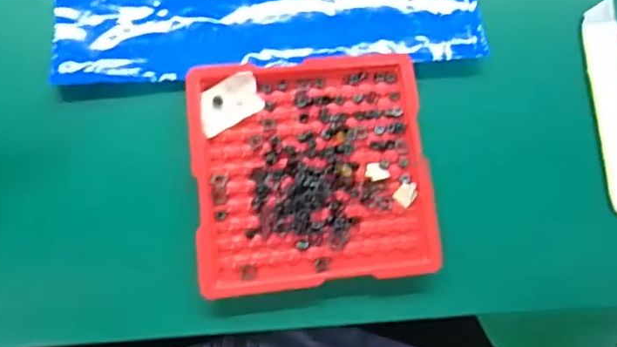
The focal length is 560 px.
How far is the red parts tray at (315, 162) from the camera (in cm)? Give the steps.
Edge pixels: (196, 192), (430, 165)
True size ≈ 10.3 cm
Apparent size = √((430 − 196)² + (192 − 165)²) = 236 px
Depth = focal length × true size ÷ apparent size = 560 × 10.3 ÷ 236 = 24.4 cm
